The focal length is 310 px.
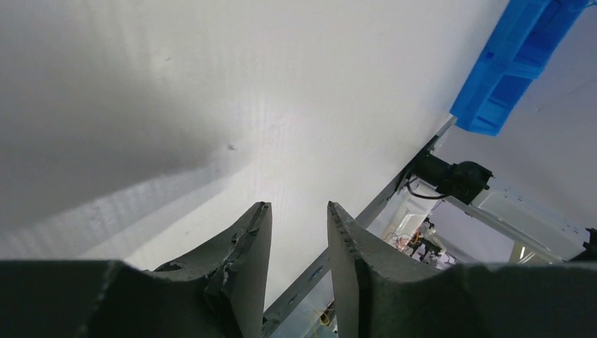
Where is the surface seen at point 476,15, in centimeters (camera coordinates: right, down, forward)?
(24.8, -21.5, 42.1)

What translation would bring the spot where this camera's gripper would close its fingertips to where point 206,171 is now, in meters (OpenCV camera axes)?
(-0.046, -0.016, 0.001)

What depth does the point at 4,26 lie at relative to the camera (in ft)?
0.22

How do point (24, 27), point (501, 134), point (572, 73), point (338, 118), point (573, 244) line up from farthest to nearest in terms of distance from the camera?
point (501, 134) > point (572, 73) > point (573, 244) > point (338, 118) > point (24, 27)

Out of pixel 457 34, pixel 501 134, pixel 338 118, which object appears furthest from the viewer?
pixel 501 134

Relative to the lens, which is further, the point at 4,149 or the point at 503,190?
the point at 503,190

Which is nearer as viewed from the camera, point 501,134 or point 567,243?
point 567,243

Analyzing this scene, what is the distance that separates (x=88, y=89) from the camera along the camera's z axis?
0.289ft

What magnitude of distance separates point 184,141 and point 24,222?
59 mm

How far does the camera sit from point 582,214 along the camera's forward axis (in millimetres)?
808

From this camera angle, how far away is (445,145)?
0.98m

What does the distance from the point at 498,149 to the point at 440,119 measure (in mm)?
353

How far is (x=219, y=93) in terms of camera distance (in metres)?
0.13

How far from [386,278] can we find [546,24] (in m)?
0.92

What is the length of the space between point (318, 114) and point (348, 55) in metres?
0.04

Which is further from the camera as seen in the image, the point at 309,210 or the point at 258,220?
the point at 309,210

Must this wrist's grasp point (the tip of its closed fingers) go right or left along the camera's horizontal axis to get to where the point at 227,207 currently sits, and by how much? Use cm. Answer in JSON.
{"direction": "left", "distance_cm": 4.4}

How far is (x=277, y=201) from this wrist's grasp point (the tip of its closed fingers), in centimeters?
8.9

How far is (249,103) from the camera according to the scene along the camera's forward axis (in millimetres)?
148

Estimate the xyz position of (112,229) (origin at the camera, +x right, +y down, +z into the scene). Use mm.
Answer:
(-78, 26, 124)

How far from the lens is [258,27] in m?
0.12

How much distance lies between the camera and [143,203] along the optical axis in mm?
129

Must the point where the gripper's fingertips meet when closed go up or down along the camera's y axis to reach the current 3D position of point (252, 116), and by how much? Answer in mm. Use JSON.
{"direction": "up", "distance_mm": 44}

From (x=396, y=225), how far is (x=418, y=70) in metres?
0.83

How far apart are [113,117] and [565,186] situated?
1.06m

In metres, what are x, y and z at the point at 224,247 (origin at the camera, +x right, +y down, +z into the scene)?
(-0.022, 0.023, 0.085)

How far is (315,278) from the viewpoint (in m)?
0.53
